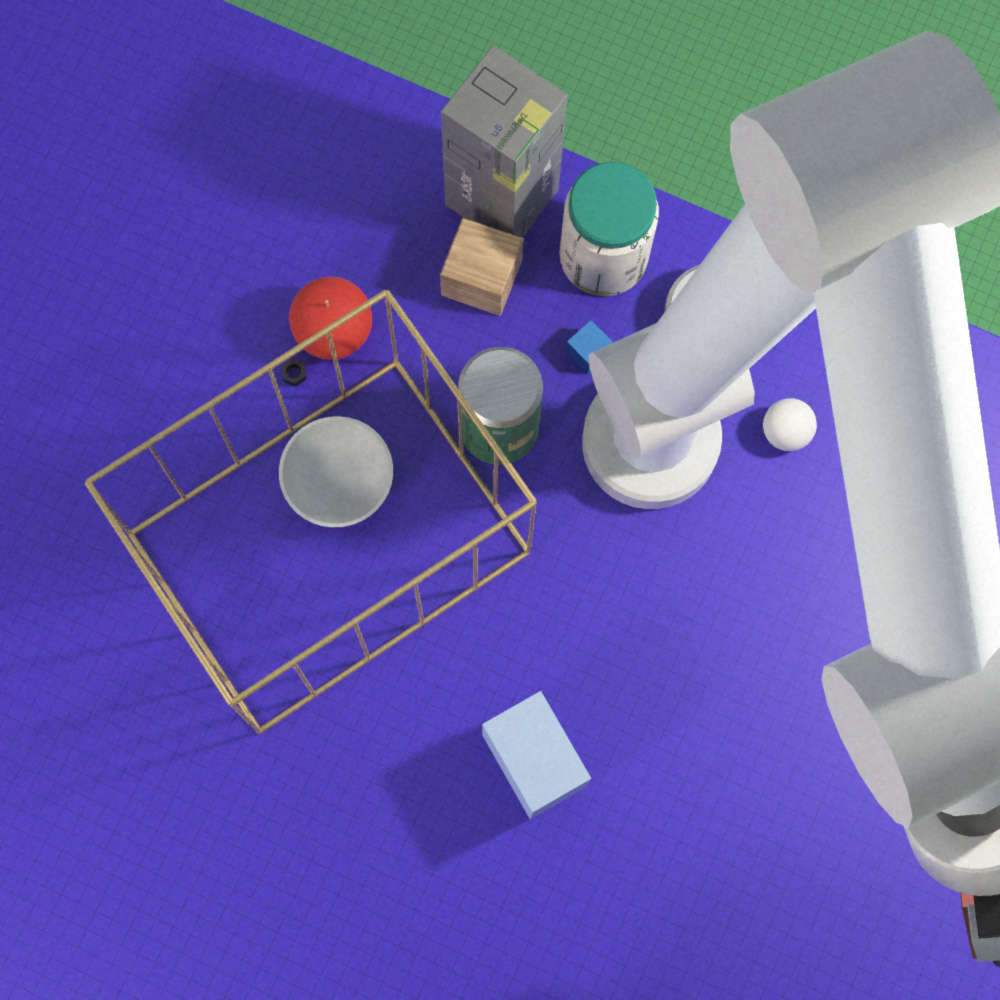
camera range to the bowl at (335,471) (meters): 1.59
viewer distance to the block at (586,344) (meters): 1.59
the block at (586,344)–the bowl at (335,471) distance (meters): 0.23
pixel (469,683) camera range (meters): 1.55
direct distance pixel (673,179)–pixel (559,749) (meters): 1.15
spatial distance pixel (480,175) to pixel (525,47) (meters): 0.99
viewer distance to pixel (480,175) (meters): 1.53
